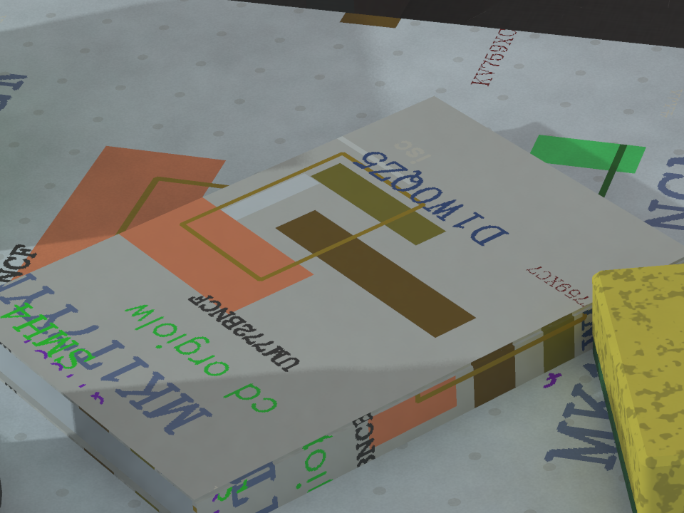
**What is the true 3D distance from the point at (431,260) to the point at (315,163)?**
2.8 inches

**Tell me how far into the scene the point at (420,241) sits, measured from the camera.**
37.6 inches

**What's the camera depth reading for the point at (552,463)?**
34.8 inches

